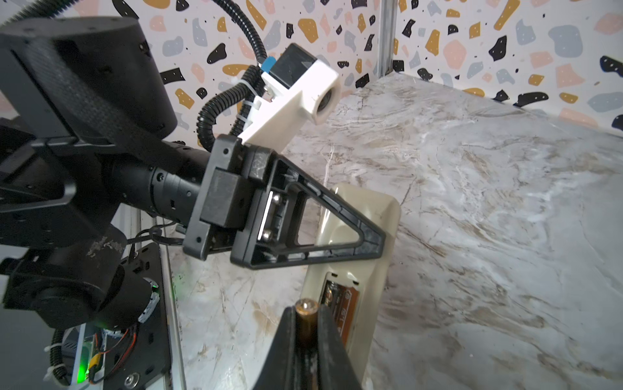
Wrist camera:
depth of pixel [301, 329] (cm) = 8.4
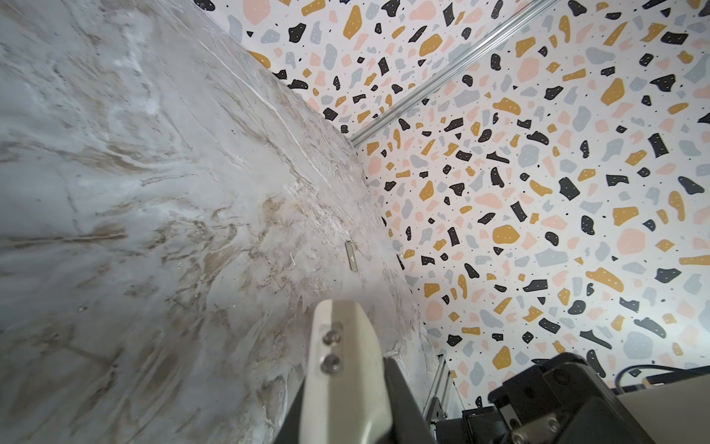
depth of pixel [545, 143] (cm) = 68.5
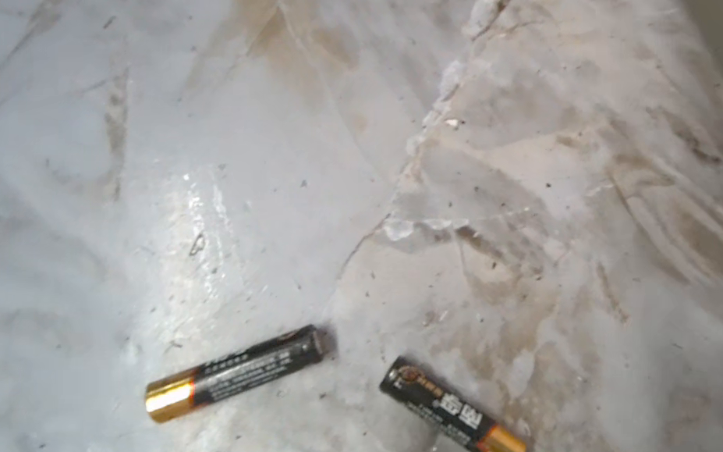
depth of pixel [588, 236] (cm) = 15.3
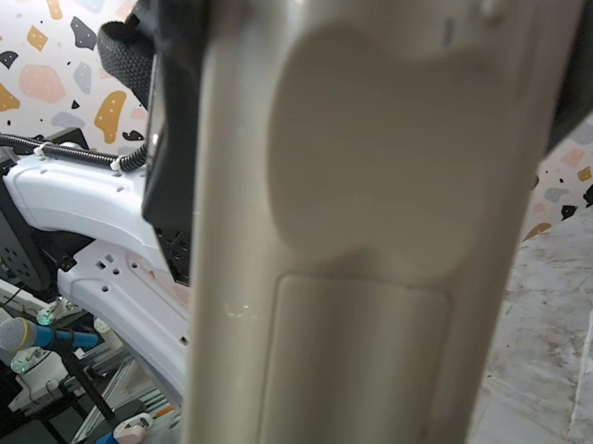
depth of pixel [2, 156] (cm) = 38.9
